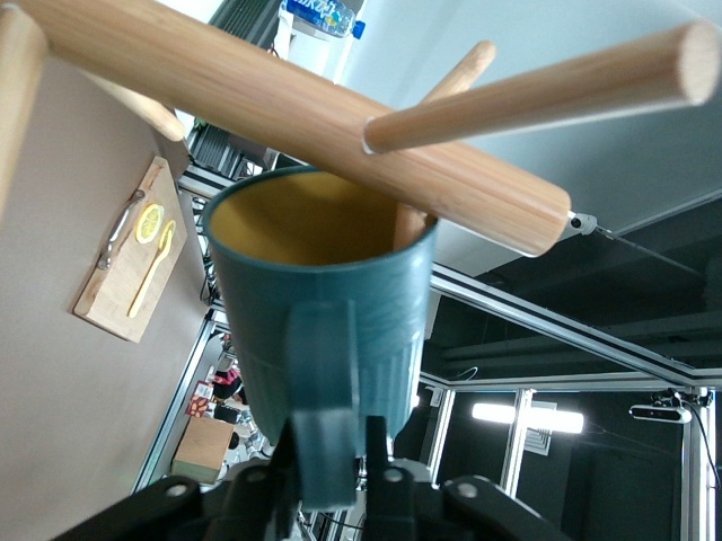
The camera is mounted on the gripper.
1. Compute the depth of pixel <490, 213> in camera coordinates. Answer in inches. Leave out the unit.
5.3
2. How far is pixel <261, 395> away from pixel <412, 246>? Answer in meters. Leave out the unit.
0.073
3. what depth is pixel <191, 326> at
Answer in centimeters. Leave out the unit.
151.5
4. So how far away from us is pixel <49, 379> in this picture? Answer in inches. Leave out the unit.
21.2
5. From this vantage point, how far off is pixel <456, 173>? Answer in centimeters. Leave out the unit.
12.7
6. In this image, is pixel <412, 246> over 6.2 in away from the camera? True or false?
false
